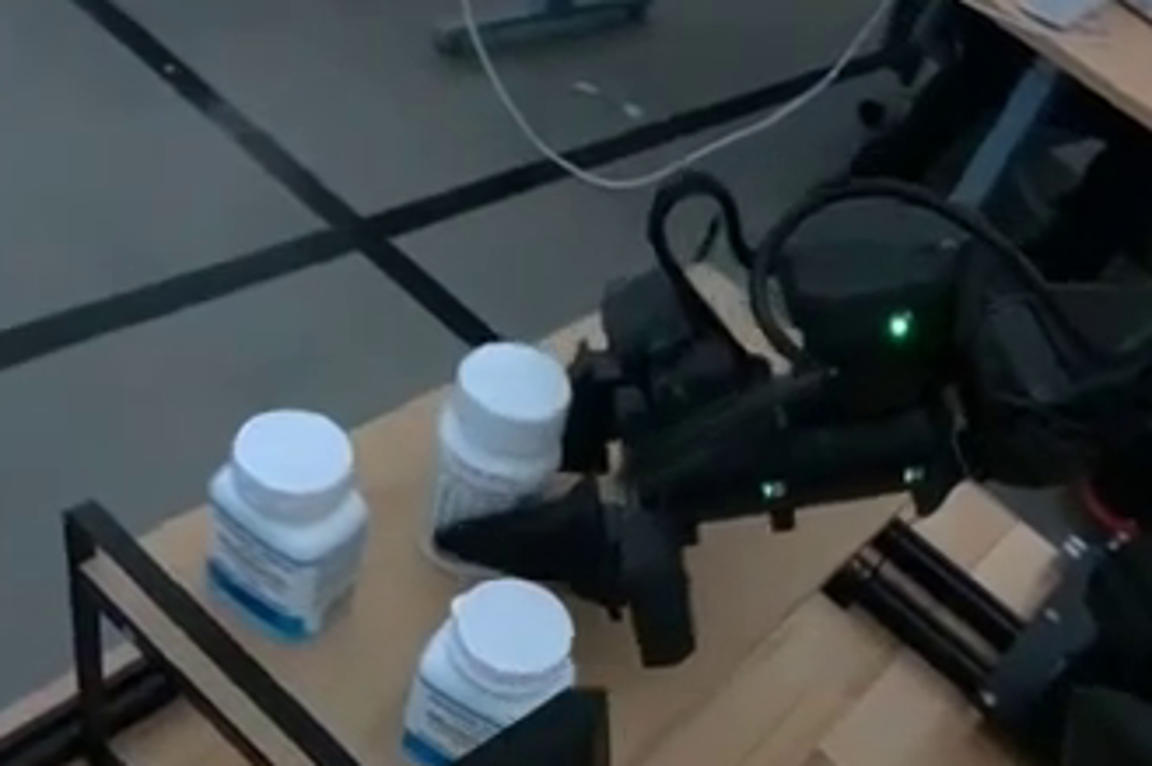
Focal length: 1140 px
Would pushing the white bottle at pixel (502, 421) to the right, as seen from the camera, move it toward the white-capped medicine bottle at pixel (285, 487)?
no
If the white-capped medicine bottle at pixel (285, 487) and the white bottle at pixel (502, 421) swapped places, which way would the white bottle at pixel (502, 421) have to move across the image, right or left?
left
